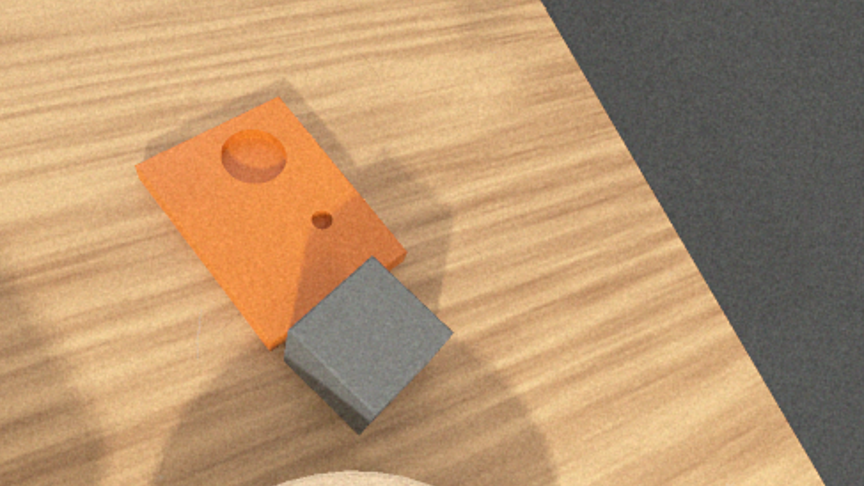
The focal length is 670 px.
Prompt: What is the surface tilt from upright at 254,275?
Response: 90 degrees.

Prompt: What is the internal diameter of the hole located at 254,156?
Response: 1.0 inches.

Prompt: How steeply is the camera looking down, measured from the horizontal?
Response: 61 degrees.

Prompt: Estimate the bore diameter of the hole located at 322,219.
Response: 0.3 inches.

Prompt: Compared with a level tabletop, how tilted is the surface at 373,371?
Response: 0 degrees.

